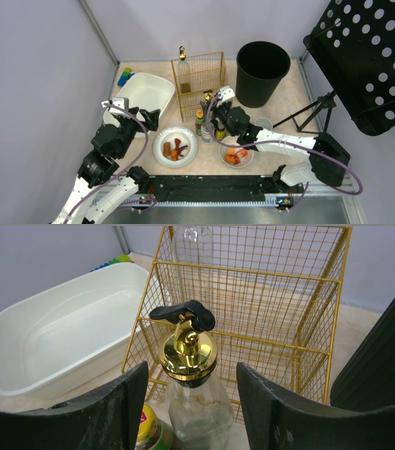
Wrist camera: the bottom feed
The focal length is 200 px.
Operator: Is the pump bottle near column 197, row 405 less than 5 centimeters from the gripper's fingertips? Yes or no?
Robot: Yes.
